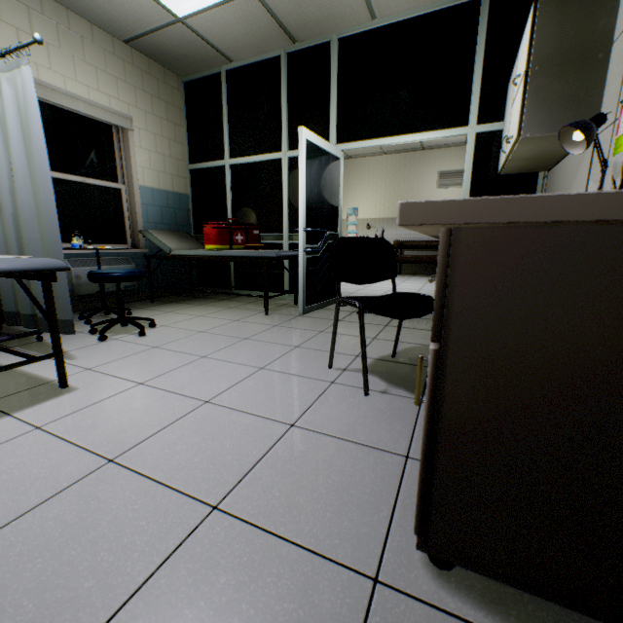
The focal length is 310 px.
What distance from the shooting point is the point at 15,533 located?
0.87 m

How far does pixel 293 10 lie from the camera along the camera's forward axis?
338 cm

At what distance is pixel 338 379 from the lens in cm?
190

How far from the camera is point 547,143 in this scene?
7.16 feet

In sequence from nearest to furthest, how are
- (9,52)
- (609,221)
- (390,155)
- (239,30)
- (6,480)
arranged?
(609,221)
(6,480)
(9,52)
(239,30)
(390,155)

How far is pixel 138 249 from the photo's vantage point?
4293 millimetres

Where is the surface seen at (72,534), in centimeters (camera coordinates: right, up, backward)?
(-67, -62, -87)

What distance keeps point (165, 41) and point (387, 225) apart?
6.59 metres

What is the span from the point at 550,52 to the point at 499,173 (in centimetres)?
126

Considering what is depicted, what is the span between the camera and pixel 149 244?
455 cm

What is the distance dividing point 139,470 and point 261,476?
44cm

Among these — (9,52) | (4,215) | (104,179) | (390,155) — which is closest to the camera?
(9,52)

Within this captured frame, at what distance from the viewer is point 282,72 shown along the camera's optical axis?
161 inches

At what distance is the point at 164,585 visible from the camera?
741 millimetres

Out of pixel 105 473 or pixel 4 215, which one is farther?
pixel 4 215

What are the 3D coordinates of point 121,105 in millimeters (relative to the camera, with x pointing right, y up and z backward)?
(-2446, 2646, -4004)

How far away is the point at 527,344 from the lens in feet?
1.96

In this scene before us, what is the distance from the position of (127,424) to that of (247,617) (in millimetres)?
1012

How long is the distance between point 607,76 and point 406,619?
111 inches

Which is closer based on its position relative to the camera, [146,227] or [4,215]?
[4,215]

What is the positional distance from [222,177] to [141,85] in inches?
58.5

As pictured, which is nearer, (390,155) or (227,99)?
(227,99)

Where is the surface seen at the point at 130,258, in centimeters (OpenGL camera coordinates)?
(-250, 73, -431)
